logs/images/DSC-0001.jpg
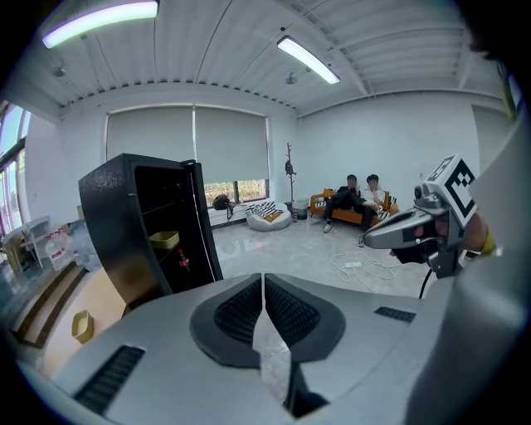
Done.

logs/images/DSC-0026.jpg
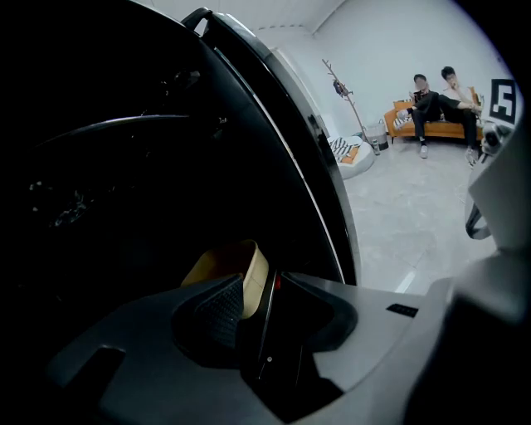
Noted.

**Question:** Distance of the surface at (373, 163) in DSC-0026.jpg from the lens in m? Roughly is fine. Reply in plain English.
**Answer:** The distance between the camera and the surface at (373, 163) in DSC-0026.jpg comes out to 1.3m.

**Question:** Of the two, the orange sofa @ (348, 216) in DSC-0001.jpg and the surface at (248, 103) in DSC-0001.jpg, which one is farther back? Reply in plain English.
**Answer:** Of the orange sofa @ (348, 216) in DSC-0001.jpg and the surface at (248, 103) in DSC-0001.jpg, the one sitting further away is the surface at (248, 103) in DSC-0001.jpg.

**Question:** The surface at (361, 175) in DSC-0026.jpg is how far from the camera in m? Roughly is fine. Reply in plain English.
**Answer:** The surface at (361, 175) in DSC-0026.jpg is at a depth of 1.3m.

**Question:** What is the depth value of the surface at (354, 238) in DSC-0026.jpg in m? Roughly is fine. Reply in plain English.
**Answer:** The camera is separated from the surface at (354, 238) in DSC-0026.jpg by 0.2m.

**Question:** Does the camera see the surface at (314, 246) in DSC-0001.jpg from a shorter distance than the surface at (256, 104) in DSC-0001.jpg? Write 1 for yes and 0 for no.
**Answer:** 1

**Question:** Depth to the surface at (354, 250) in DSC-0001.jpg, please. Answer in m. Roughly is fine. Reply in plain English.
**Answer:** Looking through the camera, the surface at (354, 250) in DSC-0001.jpg is about 1.4m away.

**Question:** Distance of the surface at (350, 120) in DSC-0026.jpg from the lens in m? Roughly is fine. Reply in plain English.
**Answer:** Looking through the camera, the surface at (350, 120) in DSC-0026.jpg is about 1.6m away.

